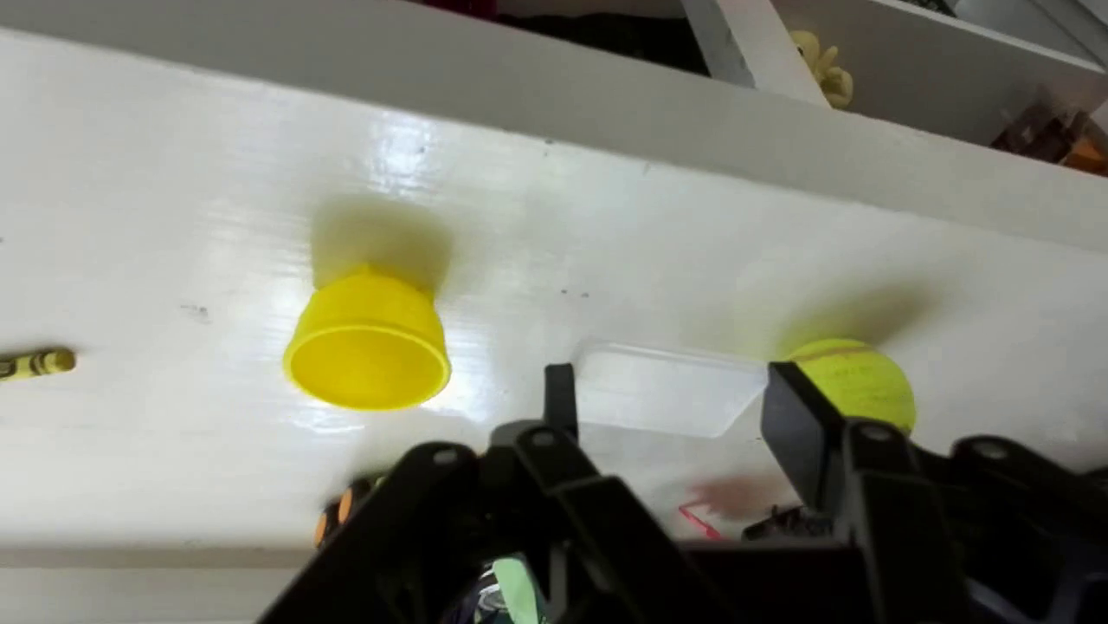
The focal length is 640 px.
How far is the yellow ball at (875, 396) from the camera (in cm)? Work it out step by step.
Real size ≈ 5.4 cm
Edge pixels: (820, 340), (910, 431)
Size in the image = √((910 - 820)² + (431 - 340)²) = 128 px
Distance from the camera = focal length · real size / size in the image = 640 · 5.4 / 128 = 27.0 cm
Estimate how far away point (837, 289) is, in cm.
27.3
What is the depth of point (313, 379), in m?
0.241
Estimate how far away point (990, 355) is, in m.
0.332
